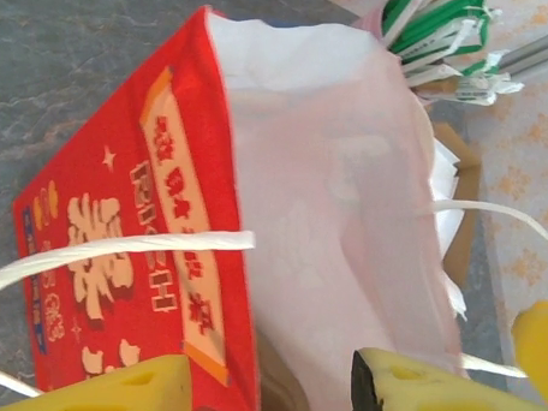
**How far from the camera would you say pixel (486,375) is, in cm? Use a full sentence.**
The distance between the lens and pixel (486,375) is 67.2 cm.

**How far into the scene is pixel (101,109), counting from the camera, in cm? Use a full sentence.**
The depth of pixel (101,109) is 21.1 cm.

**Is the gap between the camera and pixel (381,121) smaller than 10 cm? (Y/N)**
N.

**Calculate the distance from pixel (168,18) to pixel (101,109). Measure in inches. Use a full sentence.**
The distance of pixel (168,18) from pixel (101,109) is about 11.8 in.

